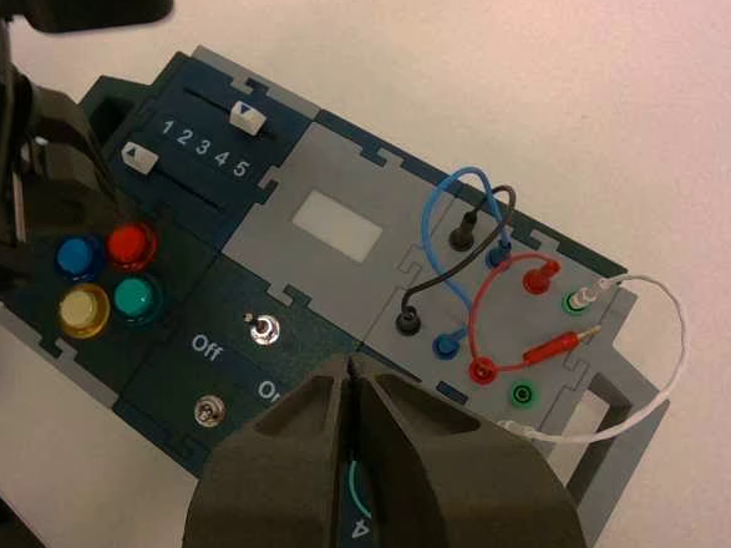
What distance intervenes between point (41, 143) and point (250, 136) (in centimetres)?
13.4

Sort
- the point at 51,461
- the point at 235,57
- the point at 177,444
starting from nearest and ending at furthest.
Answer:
the point at 177,444, the point at 51,461, the point at 235,57

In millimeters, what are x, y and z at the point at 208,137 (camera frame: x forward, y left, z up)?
(325, 99, 86)

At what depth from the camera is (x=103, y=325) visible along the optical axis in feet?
0.972

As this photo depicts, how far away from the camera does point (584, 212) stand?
39.6 cm

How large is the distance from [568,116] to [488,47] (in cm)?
8.4

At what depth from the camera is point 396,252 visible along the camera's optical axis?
0.302 meters

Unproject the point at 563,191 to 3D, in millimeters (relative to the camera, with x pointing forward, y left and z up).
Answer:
(401, -143, 60)

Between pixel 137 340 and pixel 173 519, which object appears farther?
pixel 173 519

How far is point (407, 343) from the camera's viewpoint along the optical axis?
0.288m

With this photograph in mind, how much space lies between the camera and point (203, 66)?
33.9cm

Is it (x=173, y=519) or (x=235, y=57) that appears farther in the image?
(x=235, y=57)

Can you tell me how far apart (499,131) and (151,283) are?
10.97 inches

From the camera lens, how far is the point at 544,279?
0.287m

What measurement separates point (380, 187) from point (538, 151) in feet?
0.523

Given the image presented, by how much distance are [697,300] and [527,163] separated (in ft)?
0.483

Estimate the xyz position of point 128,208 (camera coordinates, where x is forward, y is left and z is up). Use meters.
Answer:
(0.316, 0.147, 0.041)

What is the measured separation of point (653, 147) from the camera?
408 millimetres

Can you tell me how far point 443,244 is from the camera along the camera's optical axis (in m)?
0.302

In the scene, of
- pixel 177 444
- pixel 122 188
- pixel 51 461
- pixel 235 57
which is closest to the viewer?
pixel 177 444

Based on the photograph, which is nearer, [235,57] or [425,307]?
[425,307]

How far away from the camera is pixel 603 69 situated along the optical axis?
1.400 feet

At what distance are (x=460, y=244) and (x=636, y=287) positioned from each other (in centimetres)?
15.8
